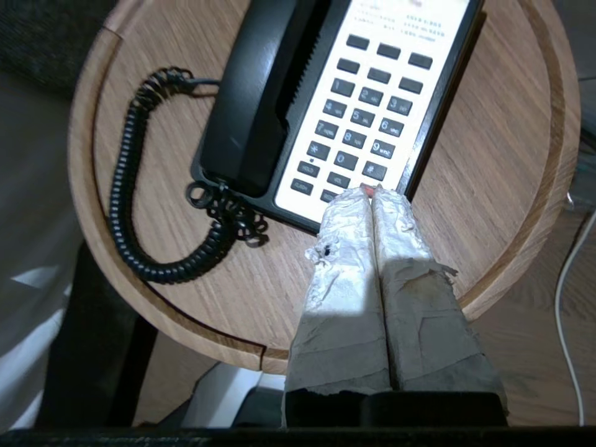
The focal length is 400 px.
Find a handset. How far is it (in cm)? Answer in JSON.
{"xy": [241, 144], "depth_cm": 24.7}
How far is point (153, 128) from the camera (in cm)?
32.5
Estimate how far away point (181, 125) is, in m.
0.323
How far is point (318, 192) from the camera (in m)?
0.270
